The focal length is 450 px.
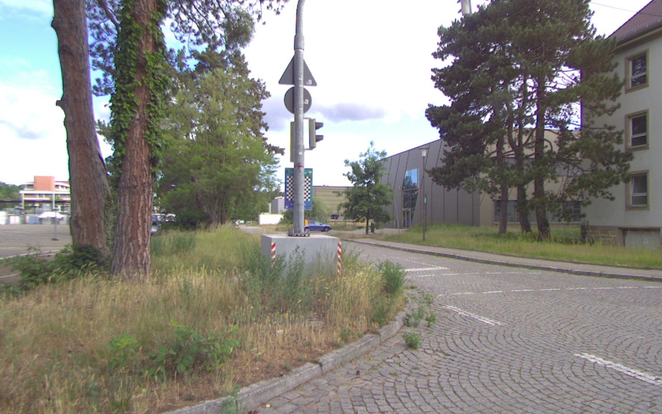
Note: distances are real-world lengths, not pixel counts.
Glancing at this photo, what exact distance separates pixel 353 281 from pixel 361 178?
3064 centimetres

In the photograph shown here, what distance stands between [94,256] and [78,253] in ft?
1.02

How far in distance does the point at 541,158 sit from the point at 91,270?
24258 mm

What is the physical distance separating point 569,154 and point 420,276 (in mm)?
17390

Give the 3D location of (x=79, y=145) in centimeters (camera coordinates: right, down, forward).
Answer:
(-475, -113, 826)

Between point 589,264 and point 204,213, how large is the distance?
31811mm

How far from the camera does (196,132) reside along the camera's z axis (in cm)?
3920

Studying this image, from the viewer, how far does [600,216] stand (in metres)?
30.4

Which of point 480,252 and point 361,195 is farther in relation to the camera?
point 361,195

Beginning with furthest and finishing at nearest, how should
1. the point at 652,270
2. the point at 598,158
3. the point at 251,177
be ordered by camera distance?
1. the point at 251,177
2. the point at 598,158
3. the point at 652,270

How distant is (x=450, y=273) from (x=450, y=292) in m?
3.24

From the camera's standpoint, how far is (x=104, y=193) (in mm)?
8668

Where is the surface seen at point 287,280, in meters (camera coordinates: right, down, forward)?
(-0.65, 1.05, 6.61)

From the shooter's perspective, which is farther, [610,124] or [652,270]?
[610,124]

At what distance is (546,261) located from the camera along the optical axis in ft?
52.4

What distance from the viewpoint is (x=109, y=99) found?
7763mm

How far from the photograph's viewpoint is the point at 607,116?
30.0 m

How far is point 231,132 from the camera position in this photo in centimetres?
3886

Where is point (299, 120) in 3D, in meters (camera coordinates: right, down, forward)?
(-0.67, -1.71, 9.26)

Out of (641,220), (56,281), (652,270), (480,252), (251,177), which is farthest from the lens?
(251,177)

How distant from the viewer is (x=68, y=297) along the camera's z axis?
6.70 m

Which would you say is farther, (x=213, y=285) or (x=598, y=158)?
(x=598, y=158)

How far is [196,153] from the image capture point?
39290mm
